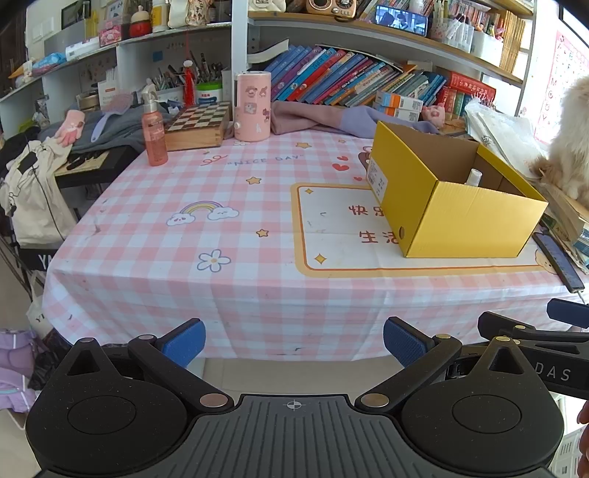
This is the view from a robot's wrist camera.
Query: Need depth of the surface at (x=430, y=163) from the camera. Report lengths in cm.
Result: Roughly 46.7 centimeters.
Query: The surface at (x=164, y=100) is how far from the camera (cm)?
Result: Roughly 75.4 centimeters.
Query: Say the depth of the surface at (x=482, y=309). Report lengths in cm.
Result: Roughly 33.7 centimeters.
Query: Estimate depth: the surface at (x=255, y=72). Report lengths in cm.
Result: Roughly 50.8 centimeters.
Query: Depth of the surface at (x=295, y=22) from the viewer (cm)?
Result: Roughly 57.5 centimeters.
Query: Looking at this photo, what's the depth of the surface at (x=376, y=166) (cm)?
Result: Roughly 43.4 centimeters.
Query: Using depth, how far is the surface at (x=295, y=22) from the surface at (x=289, y=122) (cm)?
Result: Roughly 32.9 centimeters.
